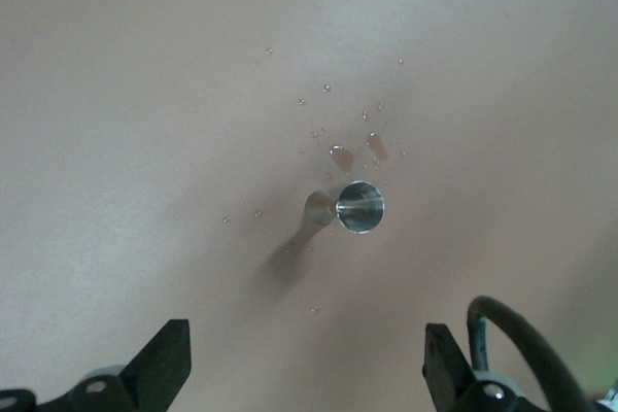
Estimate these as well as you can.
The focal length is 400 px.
Distance the end effector must still advance to draw even with the tiny grey metal cone-shaped cup, in mm? A rough figure will do. Say it as you would aloud. Answer: two hundred nineteen millimetres
Move the end effector until it points at the tiny grey metal cone-shaped cup — how far in each direction, sideways and vertical, in mm? A rough figure will do. Say it as you would aloud. Answer: right forty-one millimetres and up twenty-three millimetres
